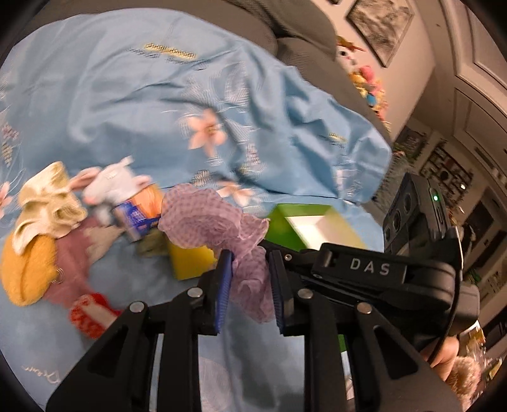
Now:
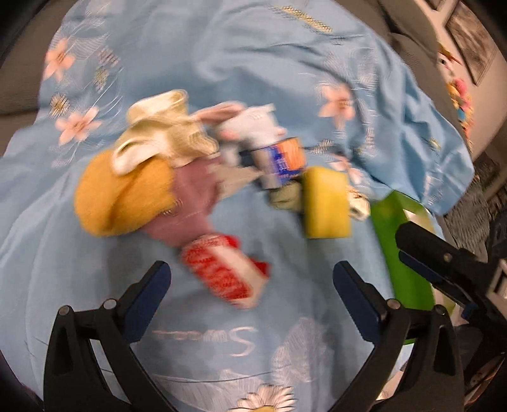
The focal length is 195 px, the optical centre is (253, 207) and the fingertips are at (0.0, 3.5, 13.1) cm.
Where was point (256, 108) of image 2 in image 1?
[111, 167]
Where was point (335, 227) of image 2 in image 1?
[196, 263]
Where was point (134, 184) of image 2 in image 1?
[29, 262]
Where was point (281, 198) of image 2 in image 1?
[145, 248]
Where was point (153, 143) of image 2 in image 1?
[39, 220]
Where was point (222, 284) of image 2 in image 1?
[96, 335]
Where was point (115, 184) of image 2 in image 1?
[19, 263]
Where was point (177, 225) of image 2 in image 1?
[65, 290]
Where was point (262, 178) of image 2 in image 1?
[126, 232]
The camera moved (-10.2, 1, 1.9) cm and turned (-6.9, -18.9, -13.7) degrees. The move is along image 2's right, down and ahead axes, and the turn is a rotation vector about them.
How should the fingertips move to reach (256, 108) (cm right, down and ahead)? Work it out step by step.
Same point in image 1: (111, 167)
Lens distortion: too large to triangulate
Depth: about 23.1 cm
Right of the camera: about 0.3 cm
Down from the camera: about -12.9 cm
From the fingertips = (right, down, depth) - fingertips = (0.3, -12.9, 23.1) - (0.0, 3.5, 13.1) = (0.3, -16.4, 10.0) cm
Between the fingers? no
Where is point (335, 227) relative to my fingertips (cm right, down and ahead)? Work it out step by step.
Same point in image 1: (196, 263)
Lens distortion: too large to triangulate
Depth: about 23.4 cm
Right of the camera: about 10.5 cm
Down from the camera: about 2.6 cm
From the fingertips = (right, down, depth) - fingertips = (10.5, 2.6, 23.4) - (0.0, 3.5, 13.1) = (10.5, -0.9, 10.3) cm
Between the fingers? no
